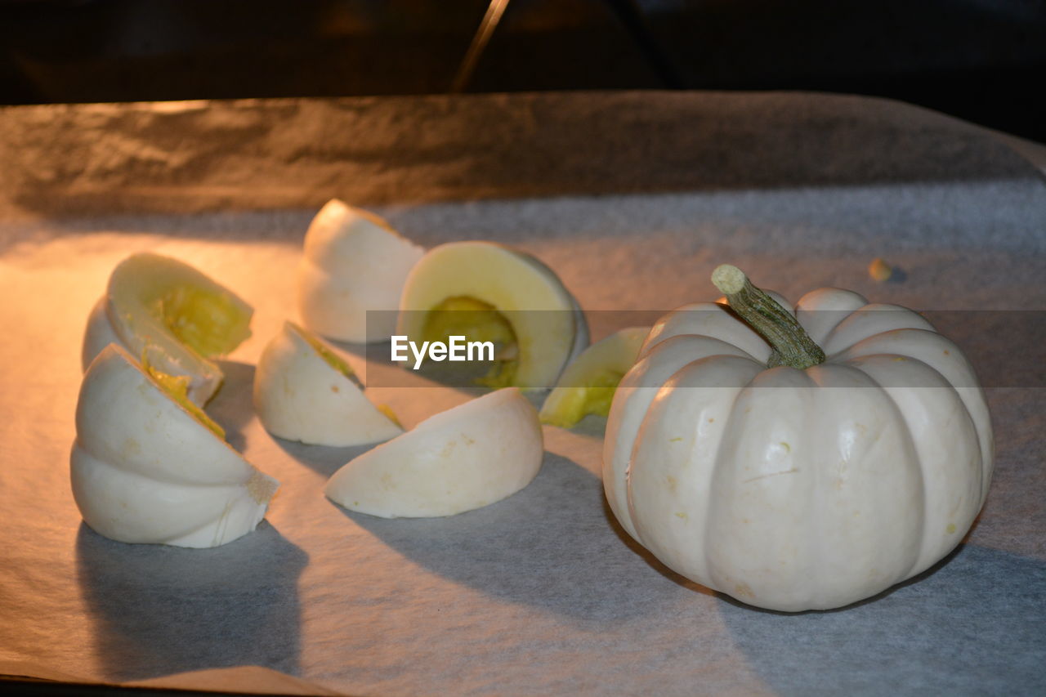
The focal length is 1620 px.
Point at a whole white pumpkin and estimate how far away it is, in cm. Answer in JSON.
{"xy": [798, 452], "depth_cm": 36.5}
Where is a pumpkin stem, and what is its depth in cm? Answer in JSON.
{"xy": [768, 320], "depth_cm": 38.5}
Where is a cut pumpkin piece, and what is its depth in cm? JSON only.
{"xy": [447, 461], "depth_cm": 43.7}
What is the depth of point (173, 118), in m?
0.628
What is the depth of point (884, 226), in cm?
59.4
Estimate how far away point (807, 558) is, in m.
0.368
